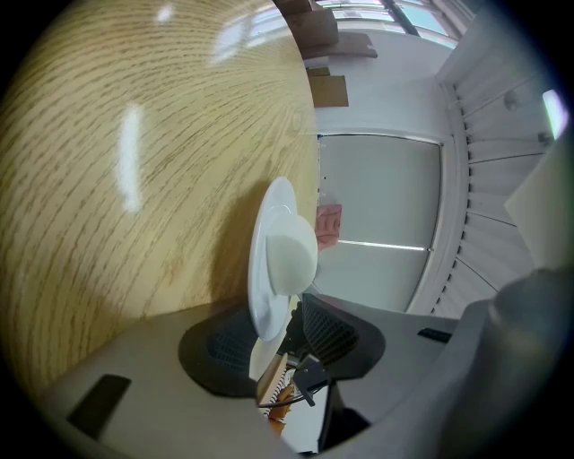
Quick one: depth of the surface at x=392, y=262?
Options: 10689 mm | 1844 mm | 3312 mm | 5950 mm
1844 mm
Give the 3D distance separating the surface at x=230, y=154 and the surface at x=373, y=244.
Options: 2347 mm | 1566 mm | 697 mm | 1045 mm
2347 mm
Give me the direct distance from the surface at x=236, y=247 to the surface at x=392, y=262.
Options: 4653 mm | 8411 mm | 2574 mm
2574 mm
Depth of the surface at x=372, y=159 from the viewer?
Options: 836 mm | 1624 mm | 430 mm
1624 mm
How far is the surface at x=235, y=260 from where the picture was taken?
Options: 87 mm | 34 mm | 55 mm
87 mm
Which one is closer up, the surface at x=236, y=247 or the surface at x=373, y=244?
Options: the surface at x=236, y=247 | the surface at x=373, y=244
the surface at x=236, y=247
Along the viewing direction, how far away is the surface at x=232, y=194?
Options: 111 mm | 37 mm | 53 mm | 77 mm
77 mm
